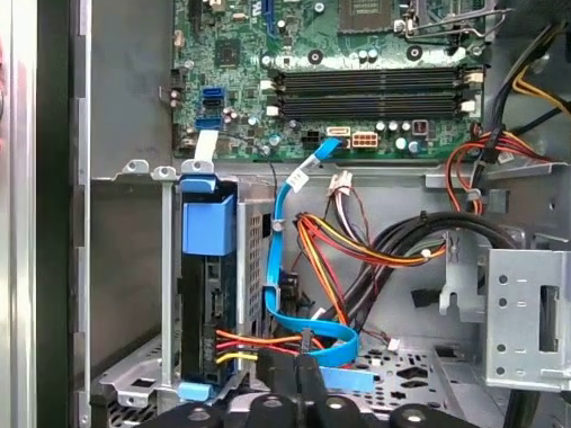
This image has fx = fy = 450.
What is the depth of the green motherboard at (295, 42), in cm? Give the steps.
Actual span ~ 23.0 cm
Opposite edges: (175, 42), (472, 42)
Span in pixels = 472 - 175 = 297 px
Depth = focal length * actual span / span in pixels = 450 * 23.0 / 297 = 34.8 cm
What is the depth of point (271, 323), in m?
0.32
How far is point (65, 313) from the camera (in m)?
0.22
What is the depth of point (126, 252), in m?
0.31
